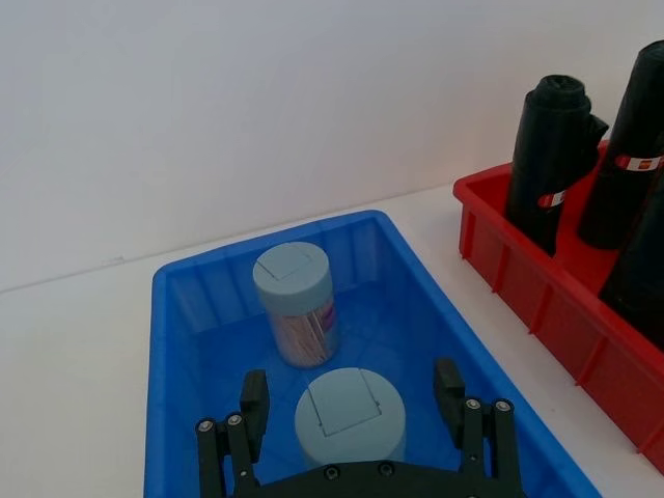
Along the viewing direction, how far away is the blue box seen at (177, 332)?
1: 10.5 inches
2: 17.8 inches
1

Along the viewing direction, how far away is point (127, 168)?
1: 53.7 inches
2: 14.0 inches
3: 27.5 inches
2

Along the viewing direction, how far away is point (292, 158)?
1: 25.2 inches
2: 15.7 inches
2

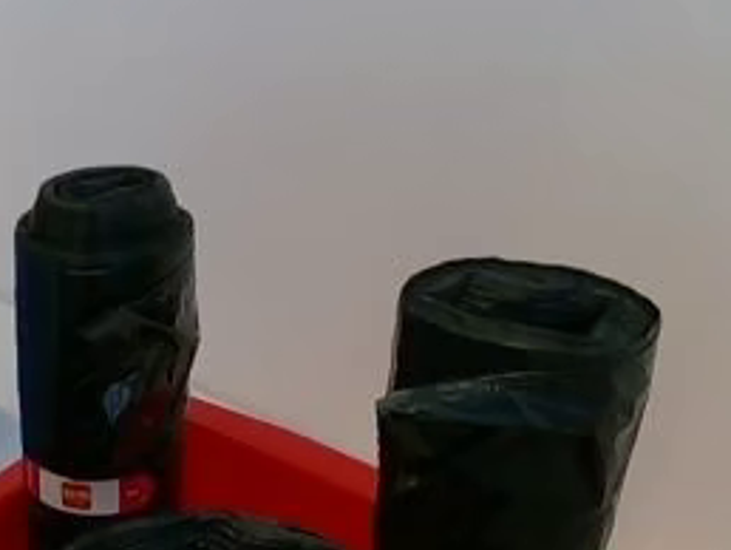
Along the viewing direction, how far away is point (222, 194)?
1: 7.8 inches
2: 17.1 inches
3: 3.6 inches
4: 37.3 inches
2

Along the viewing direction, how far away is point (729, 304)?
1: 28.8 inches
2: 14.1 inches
2

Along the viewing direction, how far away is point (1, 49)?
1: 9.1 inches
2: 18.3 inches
2

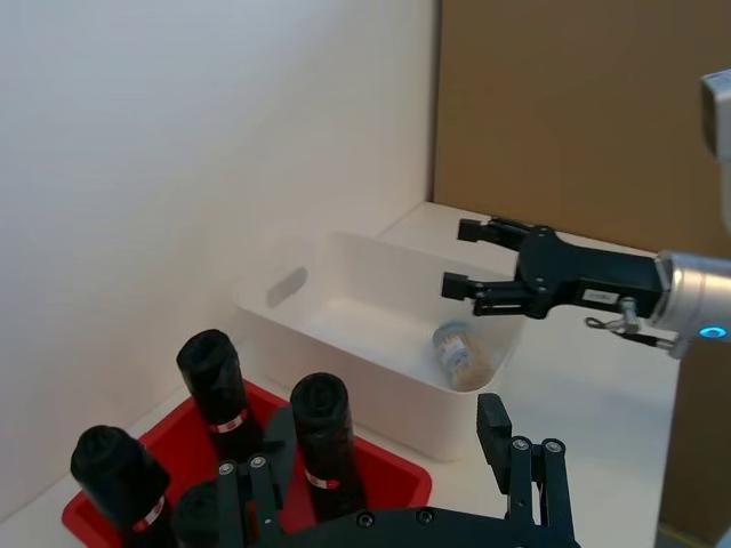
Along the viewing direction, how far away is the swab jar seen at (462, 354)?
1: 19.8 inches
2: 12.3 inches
1

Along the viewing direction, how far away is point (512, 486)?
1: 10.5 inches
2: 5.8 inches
2

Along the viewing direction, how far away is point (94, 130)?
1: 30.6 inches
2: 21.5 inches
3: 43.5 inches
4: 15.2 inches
4

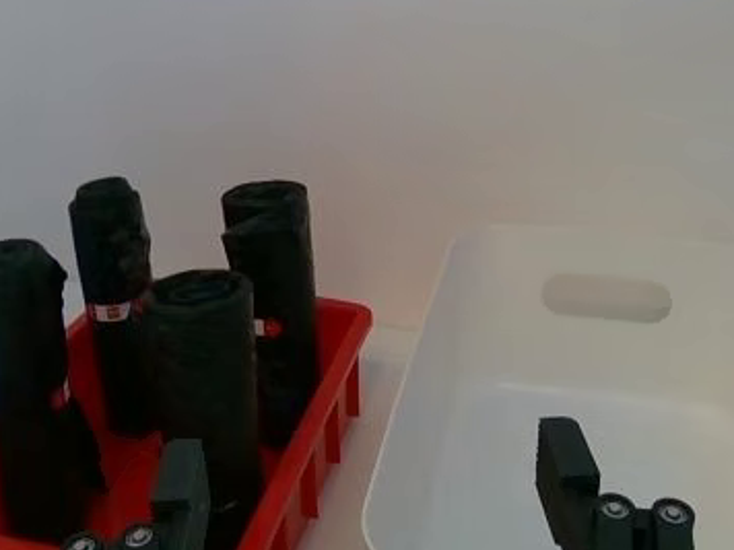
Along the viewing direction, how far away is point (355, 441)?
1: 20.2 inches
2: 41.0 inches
1

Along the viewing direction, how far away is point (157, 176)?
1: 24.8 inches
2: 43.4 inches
1

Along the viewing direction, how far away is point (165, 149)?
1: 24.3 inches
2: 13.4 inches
1

